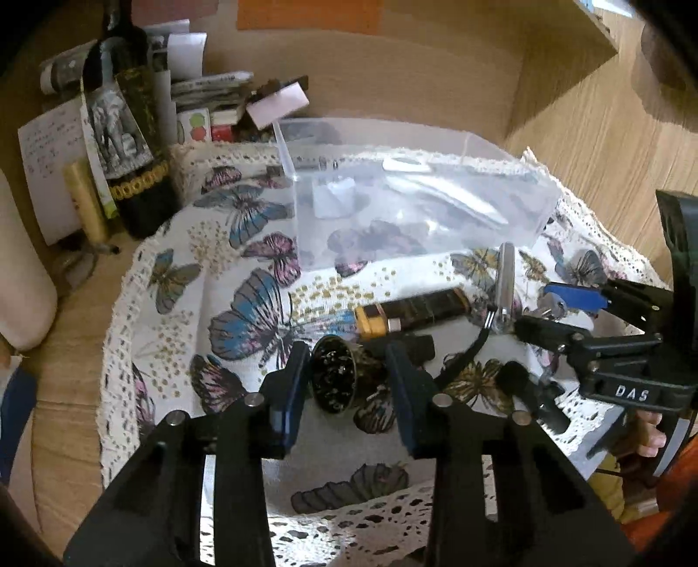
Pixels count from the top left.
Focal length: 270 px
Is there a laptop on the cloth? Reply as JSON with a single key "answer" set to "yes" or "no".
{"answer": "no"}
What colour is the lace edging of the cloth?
White or cream
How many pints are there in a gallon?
Eight pints
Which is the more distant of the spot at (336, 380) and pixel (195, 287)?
pixel (195, 287)
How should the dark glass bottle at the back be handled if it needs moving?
Grip firmly, keep upright, set down gently
